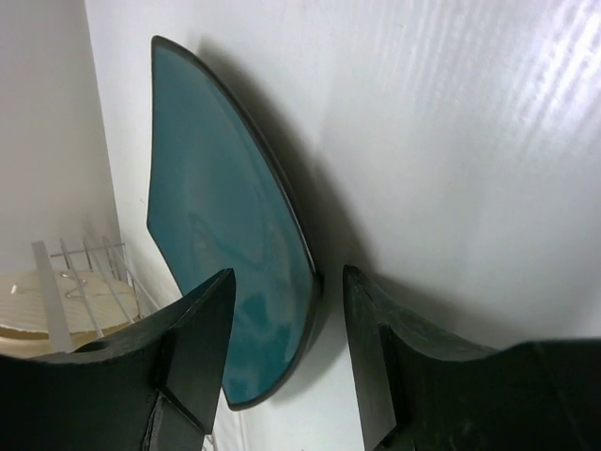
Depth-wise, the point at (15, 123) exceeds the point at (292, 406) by 254mm.
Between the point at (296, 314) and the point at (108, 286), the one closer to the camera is the point at (296, 314).
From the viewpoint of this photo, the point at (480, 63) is 90mm away.
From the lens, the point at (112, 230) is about 619mm away.
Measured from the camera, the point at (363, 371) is 99mm away.
